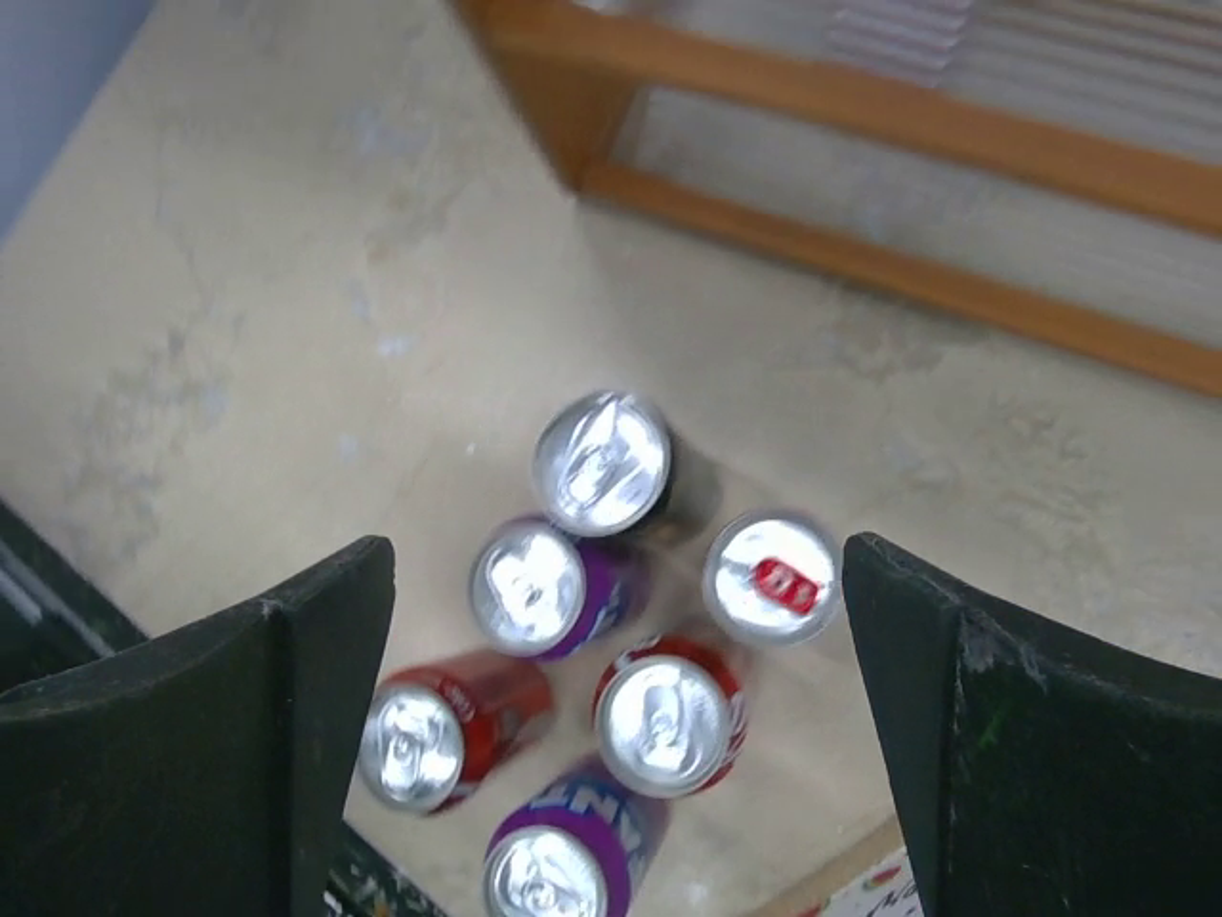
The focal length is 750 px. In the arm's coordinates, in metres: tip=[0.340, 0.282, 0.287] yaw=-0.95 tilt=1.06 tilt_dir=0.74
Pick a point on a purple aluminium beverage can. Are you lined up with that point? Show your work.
Purple aluminium beverage can: at (575, 851)
Going straight down, the gripper lands at: (697, 566)
Offset right in the picture ≈ -0.053 m
Offset up in the picture ≈ -0.113 m
Picture right, in the arm's axes = (cos(yaw), sin(yaw)) = (cos(-0.95), sin(-0.95)) = (0.582, -0.813)
Picture up, in the arm's axes = (-sin(yaw), cos(yaw)) = (0.813, 0.582)
Move = offset right × picture right + offset up × picture up = -0.053 × (0.582, -0.813) + (-0.113) × (0.813, 0.582) = (-0.123, -0.023) m
Target = tip + move = (0.340, 0.282) + (-0.123, -0.023) = (0.217, 0.259) m
Distance to move = √((-0.123)² + (-0.023)²) = 0.125 m
Lined up (within 0.02 m)? 0.125 ≥ 0.02, so no
